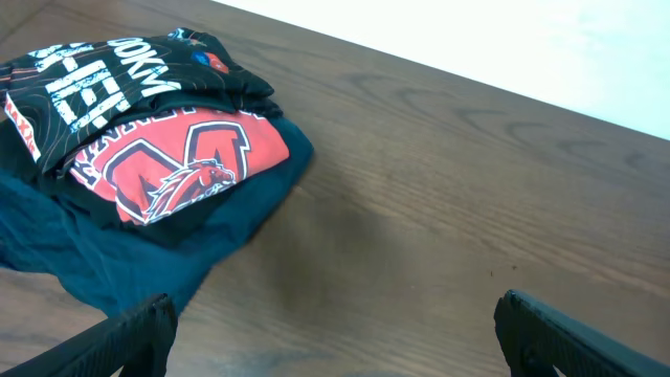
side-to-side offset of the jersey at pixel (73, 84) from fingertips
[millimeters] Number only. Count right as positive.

-233

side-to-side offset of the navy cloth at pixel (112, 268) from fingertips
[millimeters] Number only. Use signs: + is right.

-199

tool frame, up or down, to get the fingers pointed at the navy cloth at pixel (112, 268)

down

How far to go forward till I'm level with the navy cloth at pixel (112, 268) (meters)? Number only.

0.165

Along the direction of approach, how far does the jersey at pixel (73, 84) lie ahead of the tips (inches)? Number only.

9.3

